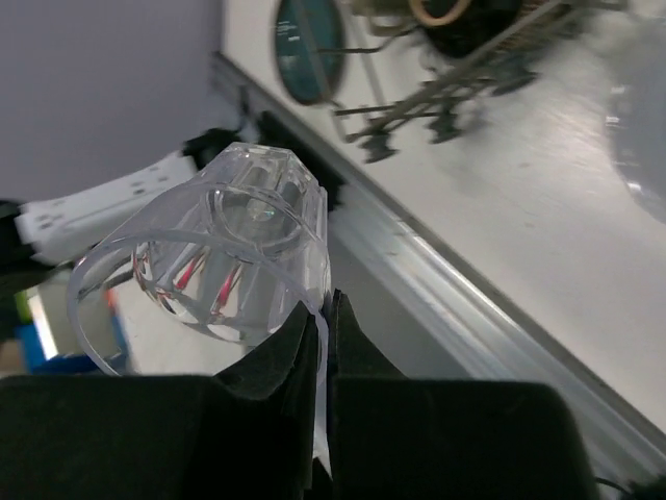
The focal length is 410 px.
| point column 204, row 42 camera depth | 69.3 cm |
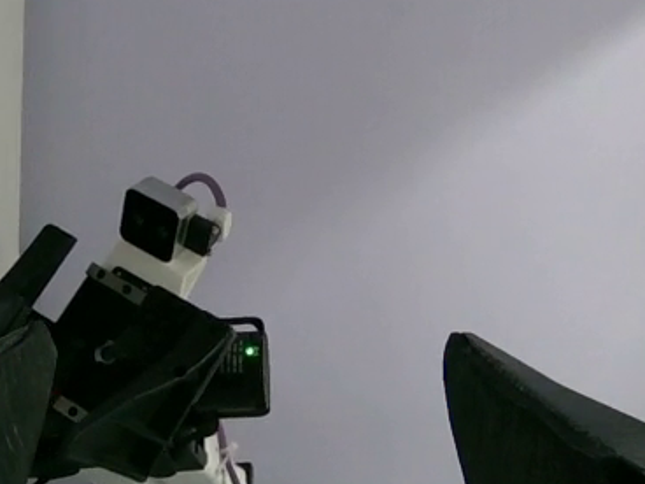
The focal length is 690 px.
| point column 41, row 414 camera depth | 13.8 cm |
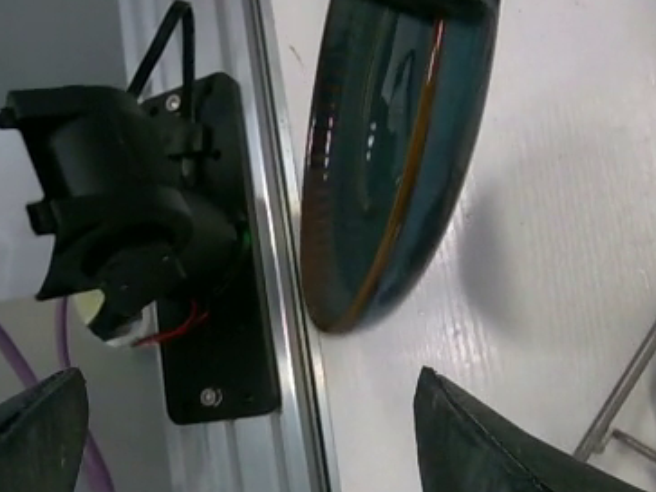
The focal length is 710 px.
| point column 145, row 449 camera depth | 41.6 cm |
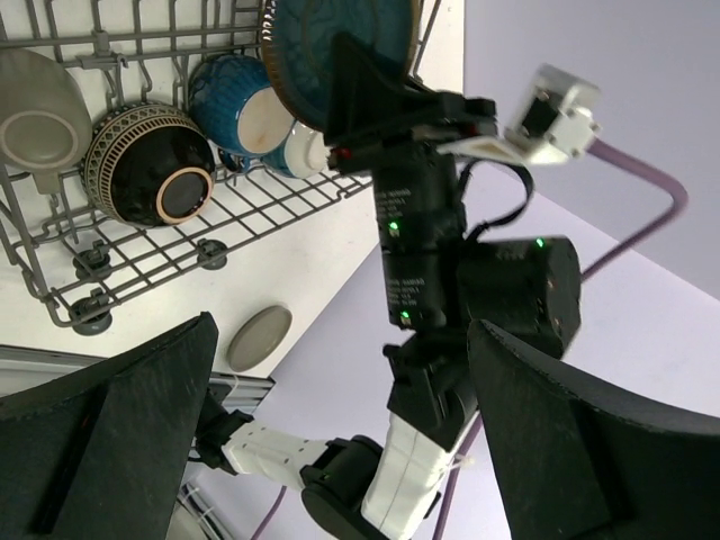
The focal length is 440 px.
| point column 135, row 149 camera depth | 33.5 cm |
